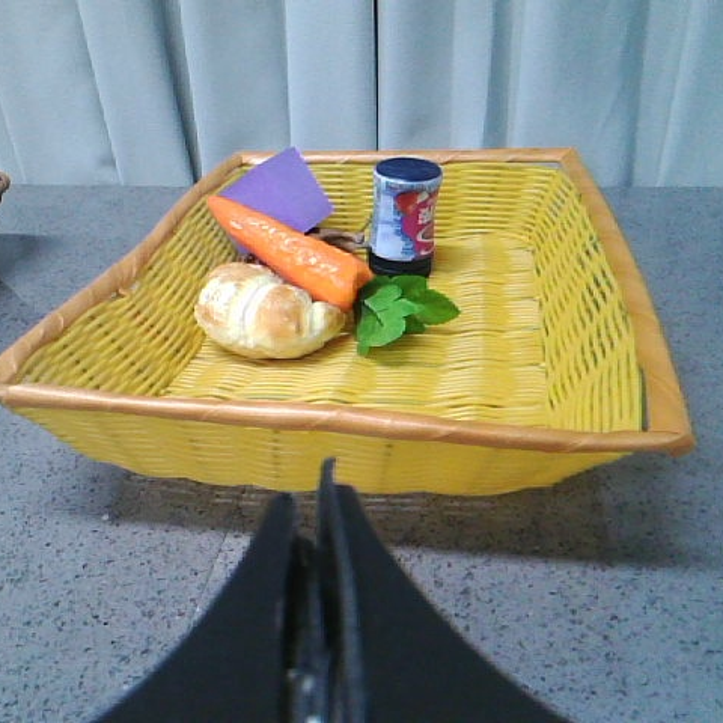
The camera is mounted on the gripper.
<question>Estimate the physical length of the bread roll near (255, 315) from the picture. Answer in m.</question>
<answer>0.078 m</answer>
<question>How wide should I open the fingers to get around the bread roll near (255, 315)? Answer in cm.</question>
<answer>4.9 cm</answer>
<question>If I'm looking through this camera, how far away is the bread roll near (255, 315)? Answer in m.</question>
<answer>0.428 m</answer>
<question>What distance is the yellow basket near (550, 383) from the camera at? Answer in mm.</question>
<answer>406 mm</answer>
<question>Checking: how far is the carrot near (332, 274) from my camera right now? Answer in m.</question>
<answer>0.467 m</answer>
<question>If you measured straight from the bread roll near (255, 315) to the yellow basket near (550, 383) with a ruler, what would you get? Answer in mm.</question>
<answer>168 mm</answer>
